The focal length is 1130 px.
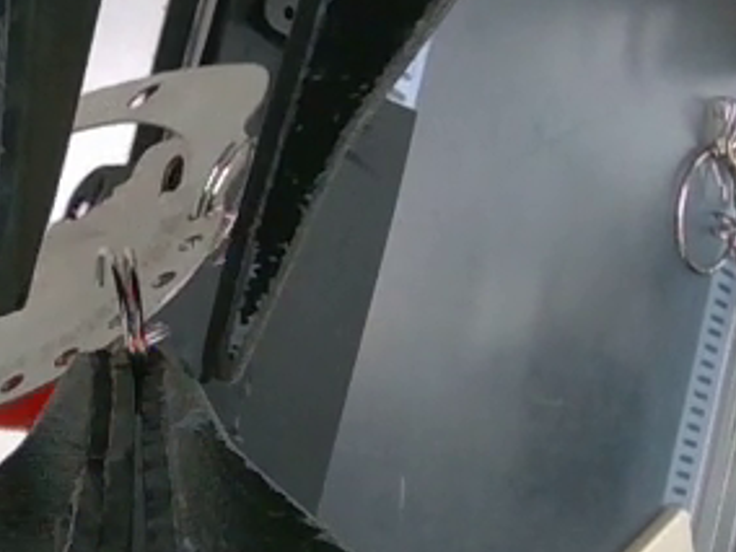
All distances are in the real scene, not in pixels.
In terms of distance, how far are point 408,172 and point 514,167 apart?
8.7 cm

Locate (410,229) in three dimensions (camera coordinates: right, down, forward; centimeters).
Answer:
(1.8, -2.4, 57.4)

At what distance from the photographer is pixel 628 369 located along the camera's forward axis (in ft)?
2.438

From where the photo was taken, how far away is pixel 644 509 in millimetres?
777

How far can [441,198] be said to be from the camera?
589mm

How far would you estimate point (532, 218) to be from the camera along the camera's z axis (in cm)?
65.0

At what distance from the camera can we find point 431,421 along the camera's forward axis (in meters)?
0.604

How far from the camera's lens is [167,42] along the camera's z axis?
0.452m

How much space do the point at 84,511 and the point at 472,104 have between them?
1.728ft

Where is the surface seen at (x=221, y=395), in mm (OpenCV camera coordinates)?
(-65, 52, 491)

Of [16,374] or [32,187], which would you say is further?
[16,374]

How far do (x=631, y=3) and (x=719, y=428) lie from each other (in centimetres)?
31.4

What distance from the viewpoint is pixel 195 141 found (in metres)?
0.185

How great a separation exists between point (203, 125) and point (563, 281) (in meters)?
0.512

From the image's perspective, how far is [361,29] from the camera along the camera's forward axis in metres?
0.108

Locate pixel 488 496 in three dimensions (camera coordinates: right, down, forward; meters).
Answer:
(0.063, 0.121, 0.649)

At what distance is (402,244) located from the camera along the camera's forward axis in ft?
1.874

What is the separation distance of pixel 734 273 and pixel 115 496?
0.782m
